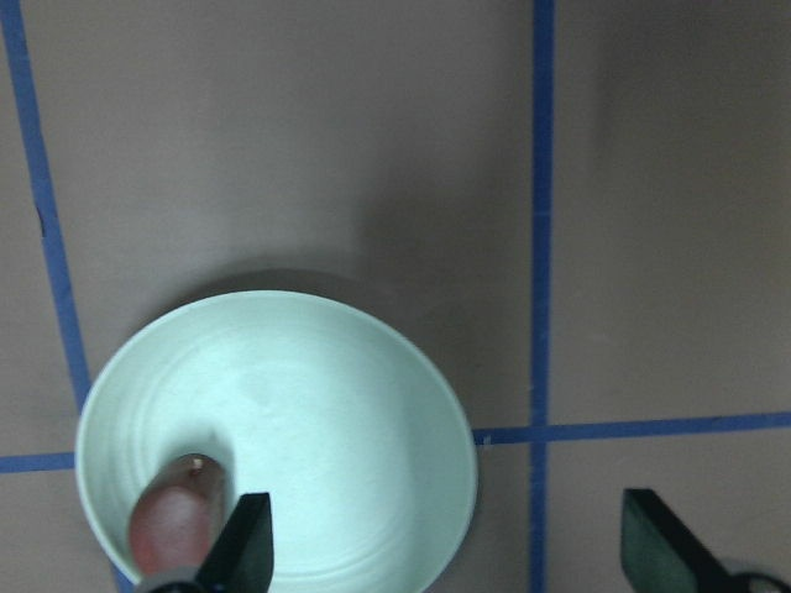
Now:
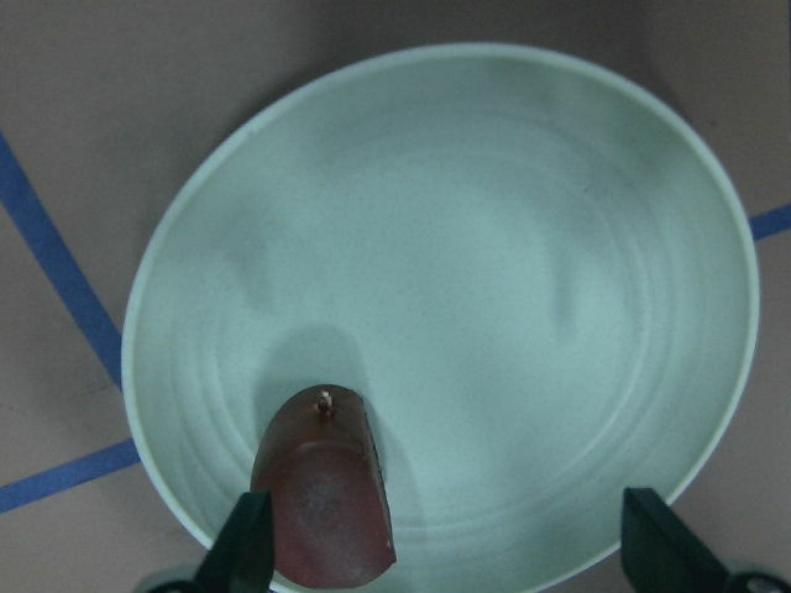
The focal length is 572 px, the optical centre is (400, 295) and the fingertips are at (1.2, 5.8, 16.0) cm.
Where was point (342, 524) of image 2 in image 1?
[180, 543]
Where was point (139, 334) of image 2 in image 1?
[100, 393]
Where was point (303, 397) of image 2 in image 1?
[186, 458]
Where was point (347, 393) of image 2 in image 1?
[214, 464]
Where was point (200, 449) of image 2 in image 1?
[115, 471]
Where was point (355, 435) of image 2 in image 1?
[205, 491]
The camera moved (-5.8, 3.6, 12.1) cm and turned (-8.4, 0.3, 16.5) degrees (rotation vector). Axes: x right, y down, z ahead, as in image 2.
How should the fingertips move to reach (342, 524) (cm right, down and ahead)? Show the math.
Same point in image 1: (180, 543)
Lens distortion: small
With the camera's turn undone = (180, 543) rotated by (8.4, -0.3, -16.5) degrees = (253, 499)
Parallax in x = 253 - 342 = -89 px
Pixels from centre = 253 - 400 = -147 px
Depth = (focal length * move right - pixels from centre * move ahead) / parallax = (572 * (-5.8) - (-147) * 12.1) / (-89) = (-3317.6 - (-1778.7)) / (-89) = -1538.9 / (-89) = 17.3 cm
Right of the camera = (x - centre x) * depth / focal length = (342 - 400) * 17.3 / 572 = -1.8 cm
Down from the camera = (y - centre y) * depth / focal length = (524 - 295) * 17.3 / 572 = 6.9 cm
From the fingertips = (right, down, depth) - fingertips = (-1.8, 6.9, 17.3) - (1.2, 5.8, 16.0) = (-3.0, 1.1, 1.3) cm
Between the fingers? maybe
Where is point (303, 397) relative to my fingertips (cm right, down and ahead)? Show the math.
Same point in image 1: (186, 458)
Lens distortion: small
With the camera's turn undone = (186, 458) rotated by (8.4, -0.3, -16.5) degrees = (232, 424)
Parallax in x = 232 - 303 = -71 px
Pixels from centre = 232 - 400 = -168 px
Depth = (focal length * move right - pixels from centre * move ahead) / parallax = (572 * (-5.8) - (-168) * 12.1) / (-71) = (-3317.6 - (-2032.8)) / (-71) = -1284.8 / (-71) = 18.1 cm
Right of the camera = (x - centre x) * depth / focal length = (303 - 400) * 18.1 / 572 = -3.1 cm
Down from the camera = (y - centre y) * depth / focal length = (397 - 295) * 18.1 / 572 = 3.2 cm
From the fingertips = (right, down, depth) - fingertips = (-3.1, 3.2, 18.1) - (1.2, 5.8, 16.0) = (-4.3, -2.6, 2.1) cm
Between the fingers? no
